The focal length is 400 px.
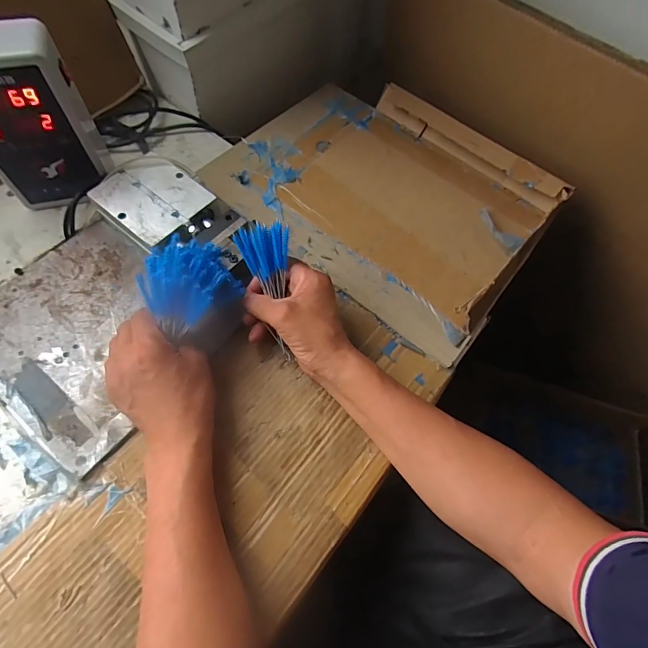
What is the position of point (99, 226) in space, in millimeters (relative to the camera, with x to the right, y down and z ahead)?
(-271, -118, 486)

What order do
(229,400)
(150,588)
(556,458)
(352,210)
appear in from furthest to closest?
(556,458) → (352,210) → (229,400) → (150,588)

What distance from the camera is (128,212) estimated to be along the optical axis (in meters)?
0.447

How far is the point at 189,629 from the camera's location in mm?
284

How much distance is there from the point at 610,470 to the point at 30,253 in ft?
3.728

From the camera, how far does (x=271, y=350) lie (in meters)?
0.438

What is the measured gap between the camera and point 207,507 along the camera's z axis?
0.334 meters

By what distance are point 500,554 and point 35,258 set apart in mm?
572

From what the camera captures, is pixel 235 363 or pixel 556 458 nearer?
pixel 235 363

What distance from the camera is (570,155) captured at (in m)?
0.621

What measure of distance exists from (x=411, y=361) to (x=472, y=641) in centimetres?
28.4

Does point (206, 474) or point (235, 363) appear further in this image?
point (235, 363)

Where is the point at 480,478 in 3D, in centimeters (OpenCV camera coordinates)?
(13.5, 13.3, 34.5)

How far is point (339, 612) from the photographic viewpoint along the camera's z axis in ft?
1.411

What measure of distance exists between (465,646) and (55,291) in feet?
1.857

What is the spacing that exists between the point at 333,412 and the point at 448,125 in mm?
458

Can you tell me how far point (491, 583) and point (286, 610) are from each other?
0.734 ft

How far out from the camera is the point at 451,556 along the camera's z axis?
437mm

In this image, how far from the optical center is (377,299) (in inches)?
18.72

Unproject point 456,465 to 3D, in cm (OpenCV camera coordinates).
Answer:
(11.6, 12.5, 35.3)

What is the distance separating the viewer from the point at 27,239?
48.5 centimetres

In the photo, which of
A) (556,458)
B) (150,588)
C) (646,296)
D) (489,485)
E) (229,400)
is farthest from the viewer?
(556,458)

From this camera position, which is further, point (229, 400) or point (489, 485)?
point (229, 400)
